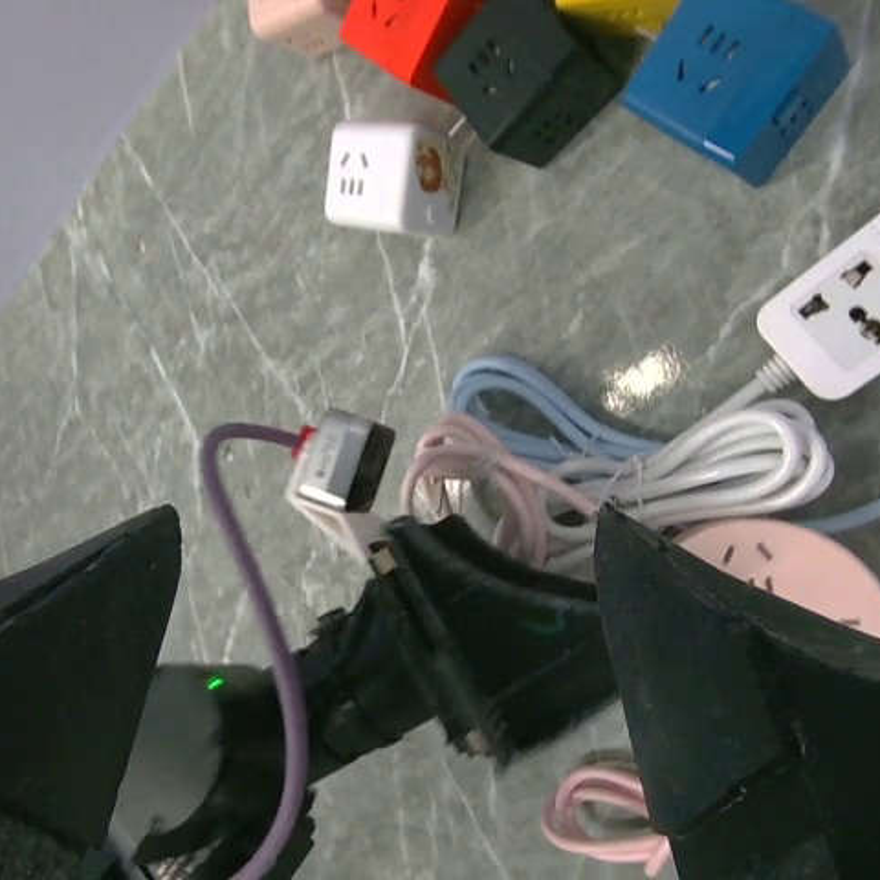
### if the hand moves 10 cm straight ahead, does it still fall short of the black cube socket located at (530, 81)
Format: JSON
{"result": true}

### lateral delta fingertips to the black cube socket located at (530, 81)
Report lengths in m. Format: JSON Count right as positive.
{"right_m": 0.060}

